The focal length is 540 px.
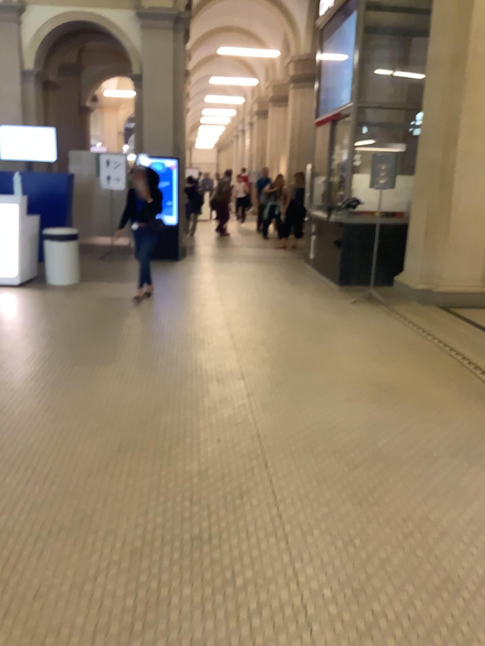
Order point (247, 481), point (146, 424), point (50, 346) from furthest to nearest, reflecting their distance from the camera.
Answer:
point (50, 346), point (146, 424), point (247, 481)

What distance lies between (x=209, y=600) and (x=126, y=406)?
1.76 m

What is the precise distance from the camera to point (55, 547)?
7.08 feet

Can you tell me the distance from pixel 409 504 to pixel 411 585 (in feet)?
1.79

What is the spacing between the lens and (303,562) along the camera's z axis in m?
2.12

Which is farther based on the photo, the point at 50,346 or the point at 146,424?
the point at 50,346

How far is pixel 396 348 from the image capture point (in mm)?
4883

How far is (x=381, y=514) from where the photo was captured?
8.04 ft

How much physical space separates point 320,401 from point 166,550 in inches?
70.6

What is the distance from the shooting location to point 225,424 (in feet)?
10.8

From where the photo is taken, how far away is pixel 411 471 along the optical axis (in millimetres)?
2832

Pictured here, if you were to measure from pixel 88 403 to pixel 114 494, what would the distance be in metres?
1.10

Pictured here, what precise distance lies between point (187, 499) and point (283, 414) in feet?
3.67

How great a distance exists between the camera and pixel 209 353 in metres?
4.52

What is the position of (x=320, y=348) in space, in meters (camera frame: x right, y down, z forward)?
(0.70, 0.29, 4.78)

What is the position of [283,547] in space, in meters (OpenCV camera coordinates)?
(0.17, 0.95, 2.21)

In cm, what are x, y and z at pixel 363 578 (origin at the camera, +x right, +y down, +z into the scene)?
(46, 99, 206)

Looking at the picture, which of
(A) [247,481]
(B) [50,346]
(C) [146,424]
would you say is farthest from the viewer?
(B) [50,346]

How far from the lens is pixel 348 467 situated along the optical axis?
2861 millimetres

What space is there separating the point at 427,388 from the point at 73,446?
253 cm

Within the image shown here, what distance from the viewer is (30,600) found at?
6.19 ft
